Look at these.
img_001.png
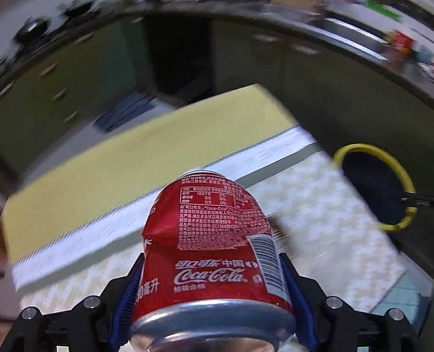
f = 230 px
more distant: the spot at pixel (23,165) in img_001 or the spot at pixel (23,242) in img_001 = The spot at pixel (23,165) in img_001.
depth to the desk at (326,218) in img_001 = 32 centimeters.
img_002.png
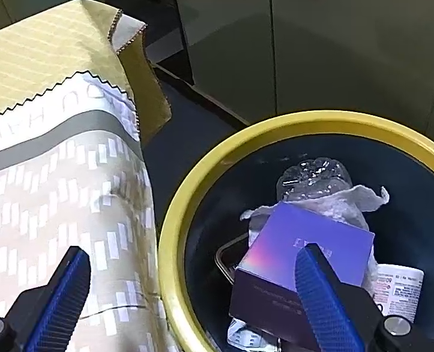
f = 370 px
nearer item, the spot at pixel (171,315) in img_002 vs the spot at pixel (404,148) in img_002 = The spot at pixel (171,315) in img_002.
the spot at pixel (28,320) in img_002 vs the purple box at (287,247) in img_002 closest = The spot at pixel (28,320) in img_002.
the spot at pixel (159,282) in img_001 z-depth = 8 centimeters.
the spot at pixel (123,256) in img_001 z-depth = 30 centimeters.
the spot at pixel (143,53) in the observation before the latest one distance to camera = 147 centimeters.
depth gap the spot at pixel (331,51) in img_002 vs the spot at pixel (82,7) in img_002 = 35 centimeters.
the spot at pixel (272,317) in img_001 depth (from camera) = 7 centimeters.
